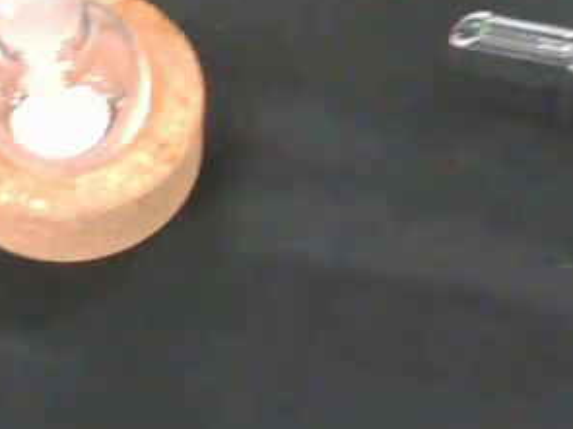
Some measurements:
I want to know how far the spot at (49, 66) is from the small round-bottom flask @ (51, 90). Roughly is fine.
11 mm
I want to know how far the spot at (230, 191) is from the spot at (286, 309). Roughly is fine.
41 mm
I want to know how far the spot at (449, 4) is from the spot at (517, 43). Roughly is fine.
28 mm
